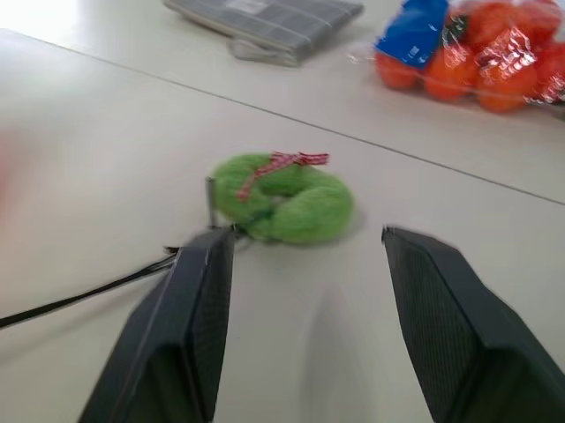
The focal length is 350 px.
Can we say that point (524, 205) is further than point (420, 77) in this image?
No

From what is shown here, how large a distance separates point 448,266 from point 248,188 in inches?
4.69

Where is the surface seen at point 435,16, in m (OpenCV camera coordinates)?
(0.123, -0.154, 0.271)

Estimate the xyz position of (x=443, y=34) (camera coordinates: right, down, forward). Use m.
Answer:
(0.126, -0.137, 0.266)

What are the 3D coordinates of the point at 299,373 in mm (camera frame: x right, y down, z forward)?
(8, 59, 127)

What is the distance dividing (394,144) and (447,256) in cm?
17.7

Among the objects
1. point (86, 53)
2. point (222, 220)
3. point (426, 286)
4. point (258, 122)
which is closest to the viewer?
point (426, 286)

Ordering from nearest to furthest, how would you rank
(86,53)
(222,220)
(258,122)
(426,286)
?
(426,286) < (222,220) < (258,122) < (86,53)

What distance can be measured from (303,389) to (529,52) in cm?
28.3

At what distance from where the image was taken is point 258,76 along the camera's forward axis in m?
0.316

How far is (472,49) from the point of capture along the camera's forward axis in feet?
0.857

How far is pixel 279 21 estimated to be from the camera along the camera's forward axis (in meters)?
0.377

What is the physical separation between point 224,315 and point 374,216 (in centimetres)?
12.7

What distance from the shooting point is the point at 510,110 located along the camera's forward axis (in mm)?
268

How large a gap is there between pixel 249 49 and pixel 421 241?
322 millimetres

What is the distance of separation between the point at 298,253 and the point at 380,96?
0.591 feet

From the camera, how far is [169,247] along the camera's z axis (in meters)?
0.173

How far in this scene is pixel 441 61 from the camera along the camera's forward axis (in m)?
0.264

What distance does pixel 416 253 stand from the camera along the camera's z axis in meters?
0.079

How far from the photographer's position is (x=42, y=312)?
0.474 feet

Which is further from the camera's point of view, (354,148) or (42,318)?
(354,148)

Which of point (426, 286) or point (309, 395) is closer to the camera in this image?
point (426, 286)

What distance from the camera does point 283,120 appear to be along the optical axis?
261mm
